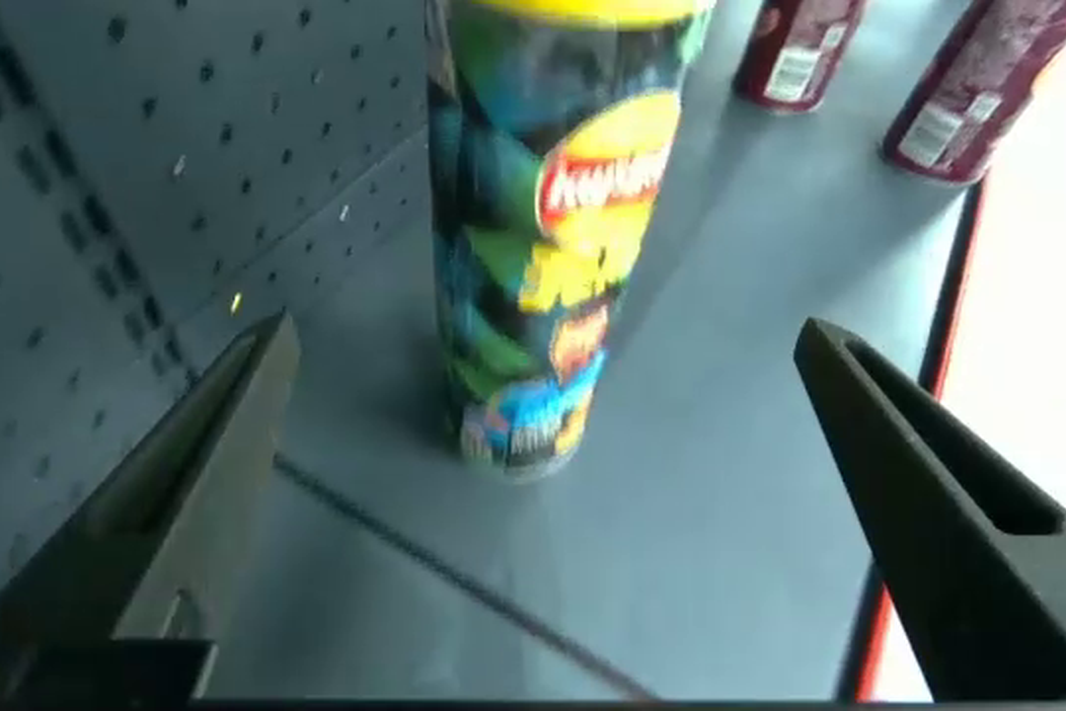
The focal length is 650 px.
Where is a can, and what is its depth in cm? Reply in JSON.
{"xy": [1009, 36], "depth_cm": 36.8}
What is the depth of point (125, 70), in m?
0.21
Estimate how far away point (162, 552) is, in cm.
7.4
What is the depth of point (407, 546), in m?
0.27
